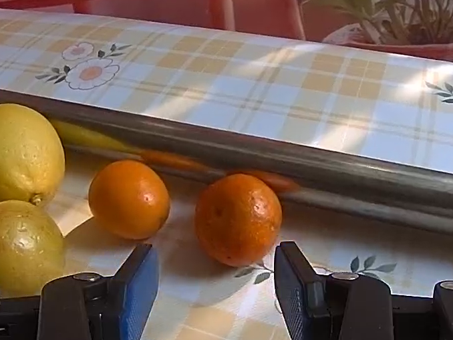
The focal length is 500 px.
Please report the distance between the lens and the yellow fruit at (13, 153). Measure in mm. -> ~226mm
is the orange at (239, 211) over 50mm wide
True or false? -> false
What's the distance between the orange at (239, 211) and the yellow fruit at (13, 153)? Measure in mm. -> ~111mm
